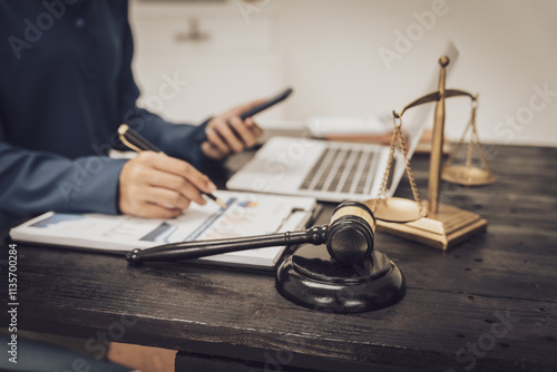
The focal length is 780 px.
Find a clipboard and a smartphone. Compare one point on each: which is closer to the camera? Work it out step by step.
Clipboard: pixel (177, 228), depth ≈ 75.6 cm
Smartphone: pixel (257, 109), depth ≈ 96.8 cm
Comparison: 75.6 < 96.8
Closer to the camera: clipboard
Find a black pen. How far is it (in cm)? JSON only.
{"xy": [148, 146], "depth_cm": 81.6}
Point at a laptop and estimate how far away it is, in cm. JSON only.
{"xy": [333, 160], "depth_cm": 98.7}
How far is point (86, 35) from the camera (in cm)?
108.1
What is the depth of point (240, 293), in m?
0.654
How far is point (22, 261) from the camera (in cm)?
71.7
